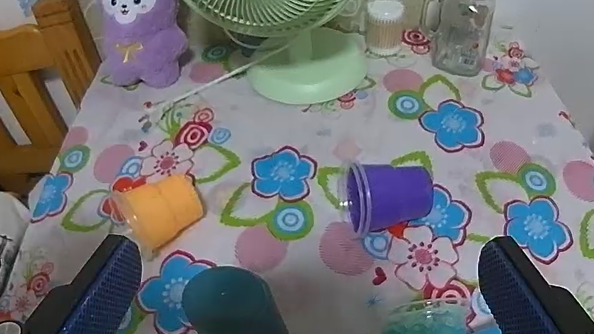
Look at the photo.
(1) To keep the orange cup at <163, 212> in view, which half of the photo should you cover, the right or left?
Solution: Right
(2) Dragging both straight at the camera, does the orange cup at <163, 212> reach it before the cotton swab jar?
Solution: Yes
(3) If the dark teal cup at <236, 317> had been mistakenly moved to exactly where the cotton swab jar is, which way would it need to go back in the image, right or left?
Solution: Left
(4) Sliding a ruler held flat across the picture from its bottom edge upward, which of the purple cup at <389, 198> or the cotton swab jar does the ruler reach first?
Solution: The purple cup
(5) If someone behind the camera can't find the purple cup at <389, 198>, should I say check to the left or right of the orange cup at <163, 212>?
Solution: Right
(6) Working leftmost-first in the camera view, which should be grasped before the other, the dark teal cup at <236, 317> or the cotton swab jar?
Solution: The dark teal cup
